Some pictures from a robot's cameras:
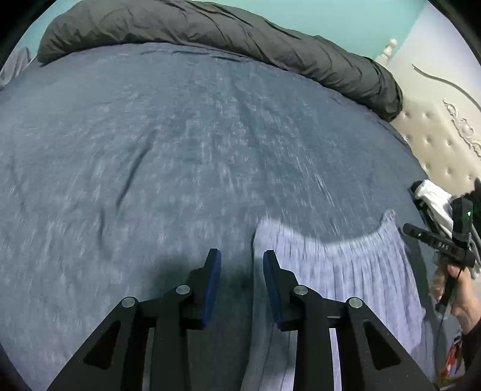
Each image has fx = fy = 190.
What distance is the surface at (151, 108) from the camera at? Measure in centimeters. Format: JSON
{"result_cm": 21.2}
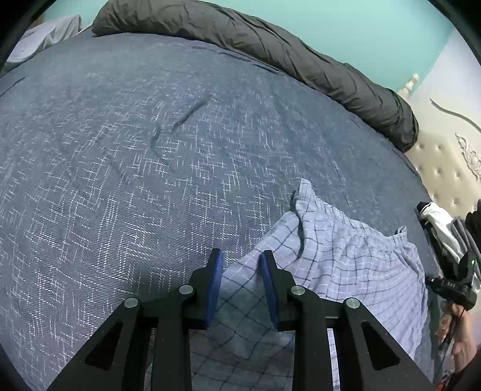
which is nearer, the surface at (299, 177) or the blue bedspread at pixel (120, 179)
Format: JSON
{"result": "blue bedspread at pixel (120, 179)"}
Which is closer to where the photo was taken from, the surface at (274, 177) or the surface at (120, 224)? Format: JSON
{"result": "surface at (120, 224)"}
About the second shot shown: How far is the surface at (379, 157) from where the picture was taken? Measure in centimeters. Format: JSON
{"result_cm": 49.7}
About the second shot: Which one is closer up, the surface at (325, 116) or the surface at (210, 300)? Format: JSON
{"result": "surface at (210, 300)"}
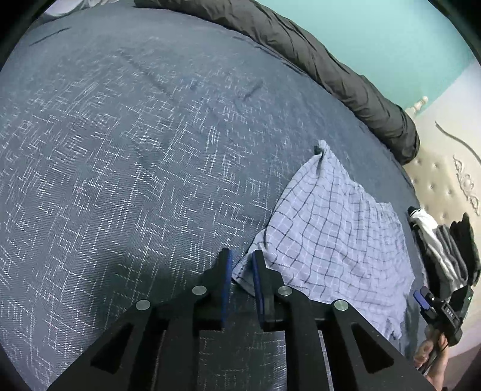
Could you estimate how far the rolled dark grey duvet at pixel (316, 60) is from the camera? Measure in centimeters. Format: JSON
{"result_cm": 58.9}
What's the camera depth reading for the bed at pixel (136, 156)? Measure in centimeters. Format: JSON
{"result_cm": 11.4}
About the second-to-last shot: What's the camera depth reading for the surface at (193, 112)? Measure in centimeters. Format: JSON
{"result_cm": 20.6}
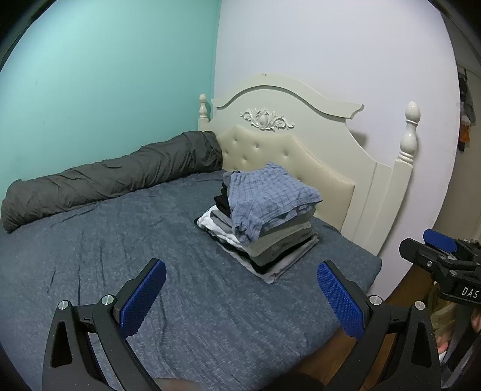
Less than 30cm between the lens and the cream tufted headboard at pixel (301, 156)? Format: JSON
{"result": false}
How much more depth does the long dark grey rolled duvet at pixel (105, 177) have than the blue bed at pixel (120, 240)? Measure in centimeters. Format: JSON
{"result_cm": 27.8}
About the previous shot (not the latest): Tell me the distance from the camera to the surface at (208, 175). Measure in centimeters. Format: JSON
{"result_cm": 14.0}
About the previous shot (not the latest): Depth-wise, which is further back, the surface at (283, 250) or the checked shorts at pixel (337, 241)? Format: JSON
{"result": "checked shorts at pixel (337, 241)"}
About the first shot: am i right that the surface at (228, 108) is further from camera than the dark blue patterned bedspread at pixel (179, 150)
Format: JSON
{"result": true}
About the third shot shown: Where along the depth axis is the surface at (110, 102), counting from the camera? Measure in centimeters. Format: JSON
{"result_cm": 12.1}
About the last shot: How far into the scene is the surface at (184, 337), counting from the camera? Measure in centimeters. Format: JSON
{"result_cm": 33.5}
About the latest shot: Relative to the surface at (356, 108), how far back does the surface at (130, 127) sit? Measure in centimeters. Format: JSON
{"result_cm": 60.1}
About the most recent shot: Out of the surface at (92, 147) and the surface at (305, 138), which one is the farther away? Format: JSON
{"result": "surface at (92, 147)"}
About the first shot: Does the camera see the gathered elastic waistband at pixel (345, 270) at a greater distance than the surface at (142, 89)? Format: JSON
{"result": false}
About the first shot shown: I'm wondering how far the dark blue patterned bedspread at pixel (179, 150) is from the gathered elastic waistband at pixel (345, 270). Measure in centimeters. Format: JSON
{"result_cm": 23.7}
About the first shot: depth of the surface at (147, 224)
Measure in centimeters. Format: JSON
{"result_cm": 14.1}
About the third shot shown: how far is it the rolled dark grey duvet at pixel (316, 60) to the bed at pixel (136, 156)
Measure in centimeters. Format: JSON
{"result_cm": 86.9}
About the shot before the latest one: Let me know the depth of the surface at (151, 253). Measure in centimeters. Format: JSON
{"result_cm": 9.5}
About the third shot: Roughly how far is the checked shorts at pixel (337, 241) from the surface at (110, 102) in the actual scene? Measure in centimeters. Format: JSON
{"result_cm": 27.5}
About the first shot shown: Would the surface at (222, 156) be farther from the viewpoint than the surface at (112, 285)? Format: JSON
{"result": true}
